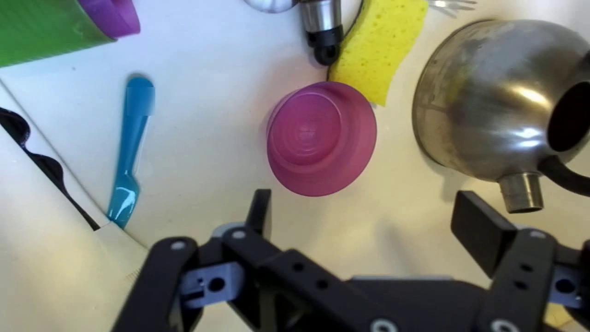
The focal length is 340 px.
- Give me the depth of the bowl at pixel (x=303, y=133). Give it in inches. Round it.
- approx. 14 in
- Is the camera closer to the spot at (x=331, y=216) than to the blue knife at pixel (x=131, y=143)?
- no
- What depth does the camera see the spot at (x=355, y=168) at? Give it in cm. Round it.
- approx. 36 cm
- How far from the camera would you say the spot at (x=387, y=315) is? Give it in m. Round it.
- approx. 0.07 m
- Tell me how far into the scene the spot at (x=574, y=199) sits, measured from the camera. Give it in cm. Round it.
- approx. 48 cm
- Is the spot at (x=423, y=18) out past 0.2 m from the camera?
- yes
